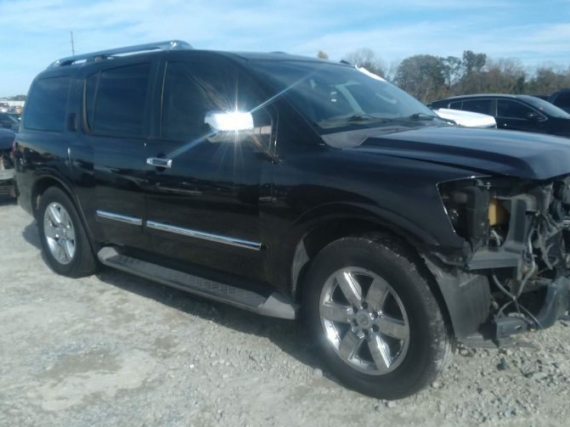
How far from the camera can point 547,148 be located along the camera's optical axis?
3.30 meters

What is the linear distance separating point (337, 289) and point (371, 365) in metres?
0.47

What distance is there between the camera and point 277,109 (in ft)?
12.3

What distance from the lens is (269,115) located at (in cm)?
377

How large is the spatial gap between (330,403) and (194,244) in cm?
152

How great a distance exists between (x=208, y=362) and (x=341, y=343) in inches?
37.1

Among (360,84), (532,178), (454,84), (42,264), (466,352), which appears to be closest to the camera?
(532,178)

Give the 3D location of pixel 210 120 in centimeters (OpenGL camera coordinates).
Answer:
(-44, 55, -359)

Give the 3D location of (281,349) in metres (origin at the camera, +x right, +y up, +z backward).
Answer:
(-0.02, -0.91, -4.06)

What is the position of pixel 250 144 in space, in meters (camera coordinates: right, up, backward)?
(-0.22, 0.43, -3.79)

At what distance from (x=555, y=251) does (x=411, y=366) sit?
1.11m

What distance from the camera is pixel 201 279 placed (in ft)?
14.0

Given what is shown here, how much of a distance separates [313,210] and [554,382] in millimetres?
1719

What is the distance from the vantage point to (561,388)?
11.1 feet

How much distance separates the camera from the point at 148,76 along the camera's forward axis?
15.2ft

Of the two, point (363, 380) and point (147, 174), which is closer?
point (363, 380)

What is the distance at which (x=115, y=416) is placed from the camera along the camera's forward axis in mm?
3335

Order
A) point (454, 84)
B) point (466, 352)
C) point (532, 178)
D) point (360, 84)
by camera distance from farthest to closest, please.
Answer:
point (454, 84) > point (360, 84) > point (466, 352) > point (532, 178)

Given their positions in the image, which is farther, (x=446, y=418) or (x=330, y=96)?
(x=330, y=96)

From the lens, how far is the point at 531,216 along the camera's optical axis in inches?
124

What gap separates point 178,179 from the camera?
4.21 m

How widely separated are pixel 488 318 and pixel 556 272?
0.59 m
